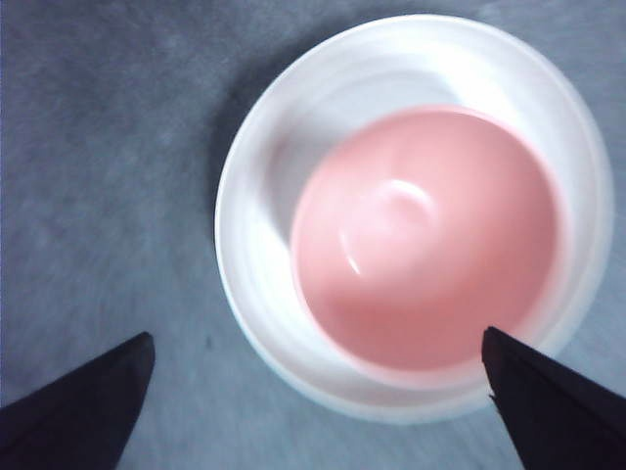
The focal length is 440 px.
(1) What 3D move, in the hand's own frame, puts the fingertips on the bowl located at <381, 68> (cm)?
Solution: 2.9 right, then 7.1 up, then 13.0 forward
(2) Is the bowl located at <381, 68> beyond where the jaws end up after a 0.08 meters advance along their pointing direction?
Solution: yes
